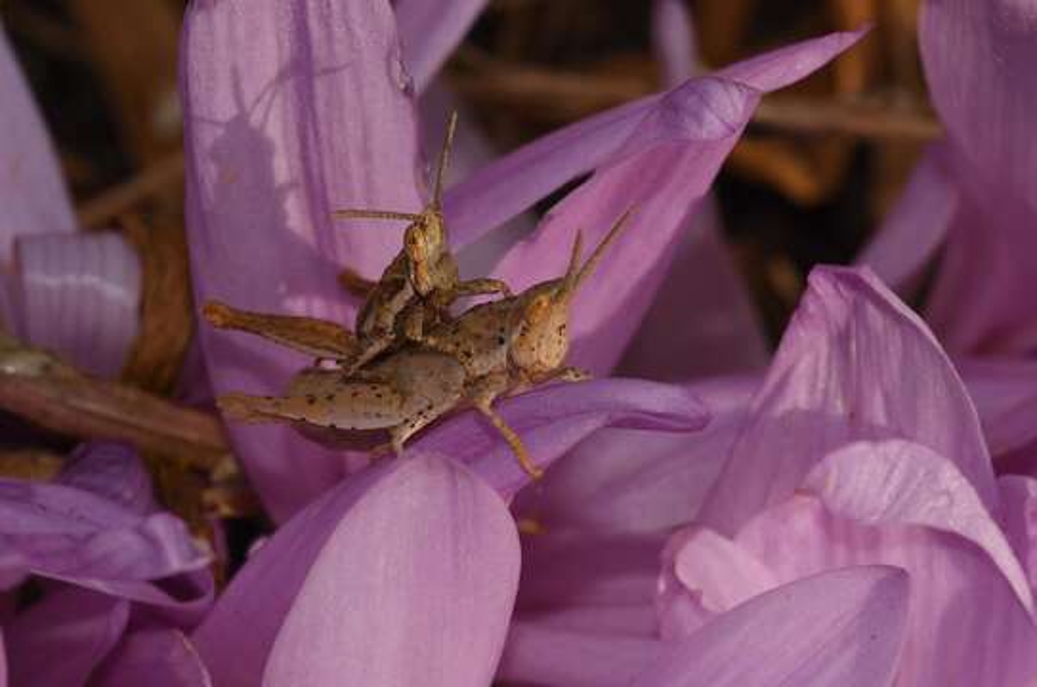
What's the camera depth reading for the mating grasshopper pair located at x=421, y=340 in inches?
I'd say 6.7 inches.

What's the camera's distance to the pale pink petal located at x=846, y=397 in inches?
That's 6.7 inches.

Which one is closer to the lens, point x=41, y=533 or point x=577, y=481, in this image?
Going with point x=41, y=533.

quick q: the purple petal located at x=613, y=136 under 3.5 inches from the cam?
no

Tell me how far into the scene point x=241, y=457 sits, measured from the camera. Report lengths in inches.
The depth is 7.3 inches.

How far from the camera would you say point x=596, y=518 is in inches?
It's about 7.5 inches away.

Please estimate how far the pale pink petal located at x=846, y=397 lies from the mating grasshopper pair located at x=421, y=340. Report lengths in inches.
About 1.1 inches, straight-line.

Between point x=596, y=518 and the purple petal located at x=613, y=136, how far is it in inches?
Approximately 1.3 inches.

